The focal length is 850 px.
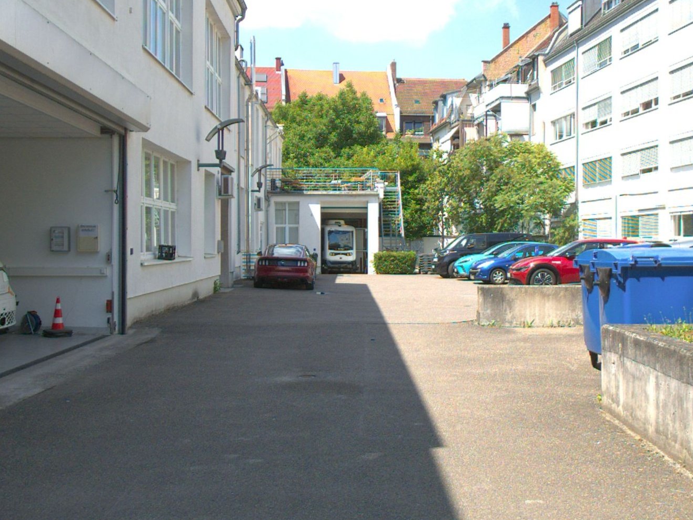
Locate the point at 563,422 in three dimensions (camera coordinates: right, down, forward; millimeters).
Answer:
(1732, 1241, 6811)

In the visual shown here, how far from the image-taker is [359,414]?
288 inches

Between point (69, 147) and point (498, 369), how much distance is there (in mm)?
7963

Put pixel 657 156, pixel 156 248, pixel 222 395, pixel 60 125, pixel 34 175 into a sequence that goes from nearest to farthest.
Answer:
pixel 222 395 → pixel 60 125 → pixel 34 175 → pixel 156 248 → pixel 657 156

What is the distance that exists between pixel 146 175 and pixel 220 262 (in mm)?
7237

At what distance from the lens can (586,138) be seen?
48071mm

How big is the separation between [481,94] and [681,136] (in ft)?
108

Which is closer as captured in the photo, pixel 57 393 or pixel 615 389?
pixel 615 389

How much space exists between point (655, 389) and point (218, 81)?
21.3 metres

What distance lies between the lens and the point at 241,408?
7677 millimetres

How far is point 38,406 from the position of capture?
25.3 ft

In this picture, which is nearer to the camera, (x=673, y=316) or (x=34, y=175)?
(x=673, y=316)

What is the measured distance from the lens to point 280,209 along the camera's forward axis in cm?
4396

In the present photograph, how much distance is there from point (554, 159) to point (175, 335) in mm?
38804

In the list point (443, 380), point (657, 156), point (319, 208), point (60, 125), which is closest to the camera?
point (443, 380)

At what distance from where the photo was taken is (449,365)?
404 inches

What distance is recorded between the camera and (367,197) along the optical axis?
142 feet

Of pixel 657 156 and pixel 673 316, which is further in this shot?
pixel 657 156

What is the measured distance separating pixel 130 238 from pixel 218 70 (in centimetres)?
1279

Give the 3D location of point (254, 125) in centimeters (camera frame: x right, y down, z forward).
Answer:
(-431, -606, 3994)

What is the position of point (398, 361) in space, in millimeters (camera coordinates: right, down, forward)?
(646, 1215, 10679)

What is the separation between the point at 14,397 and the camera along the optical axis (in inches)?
319

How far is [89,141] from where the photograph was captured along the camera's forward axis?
45.1 feet
